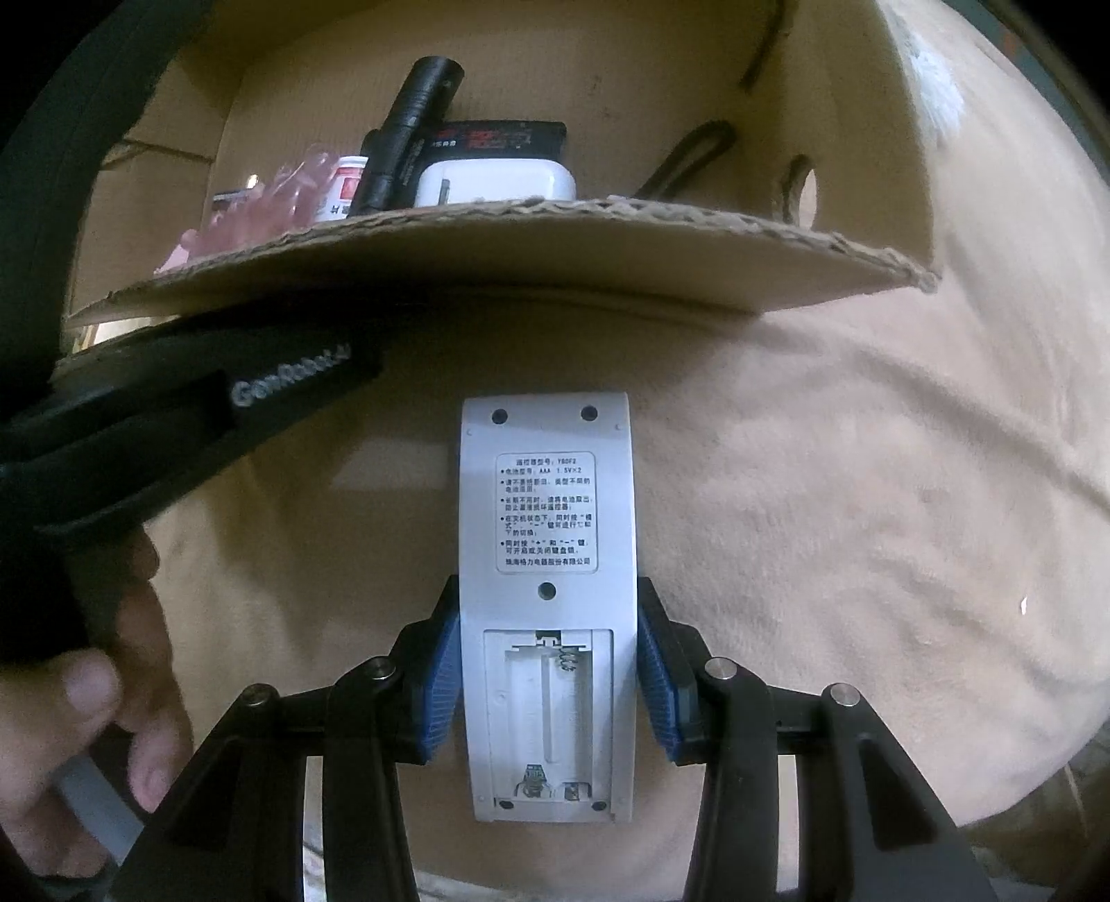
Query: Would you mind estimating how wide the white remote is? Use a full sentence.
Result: The estimated width of the white remote is 4.2 centimeters.
